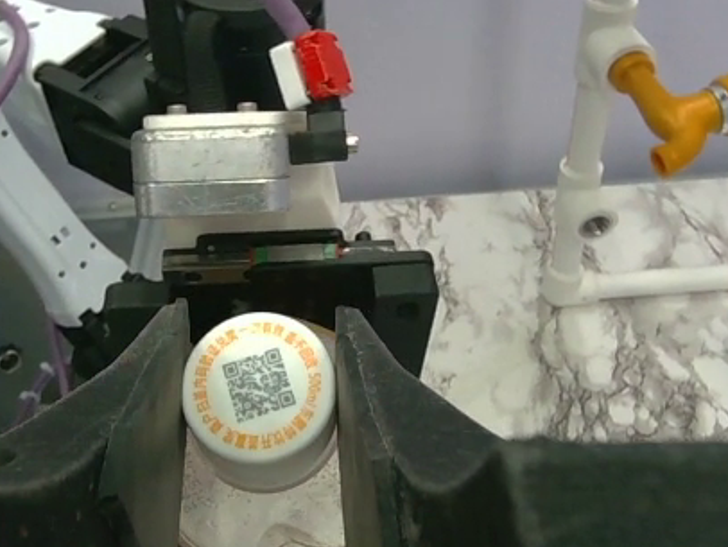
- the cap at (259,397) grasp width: 26 mm
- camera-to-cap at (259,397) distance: 121 mm
